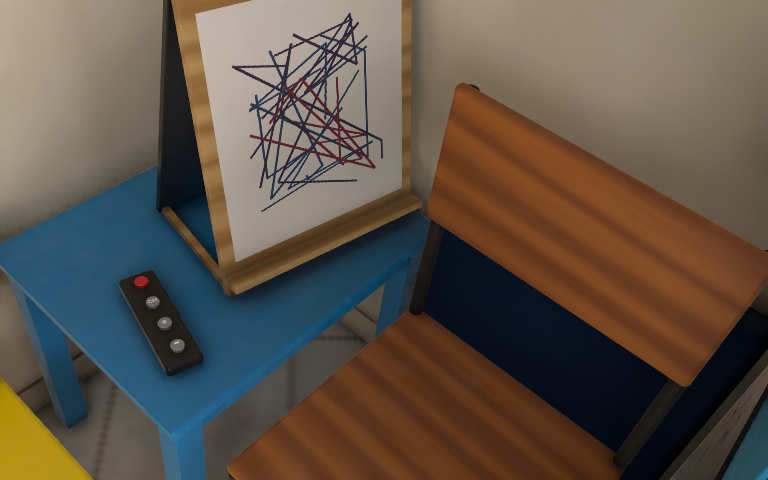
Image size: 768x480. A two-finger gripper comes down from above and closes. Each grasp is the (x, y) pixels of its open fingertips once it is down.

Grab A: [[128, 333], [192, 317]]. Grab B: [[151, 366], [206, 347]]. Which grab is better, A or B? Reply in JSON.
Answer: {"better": "A", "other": "off_balance"}

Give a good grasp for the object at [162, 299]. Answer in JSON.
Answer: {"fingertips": [[133, 333], [185, 313]]}

